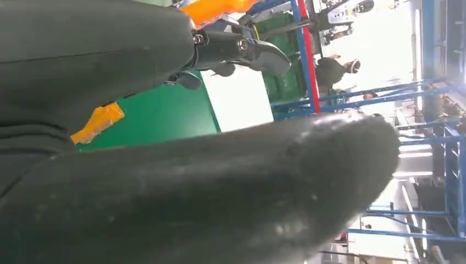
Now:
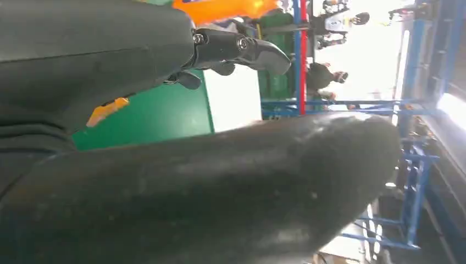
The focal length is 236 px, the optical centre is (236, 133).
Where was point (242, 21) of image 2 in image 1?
[237, 23]
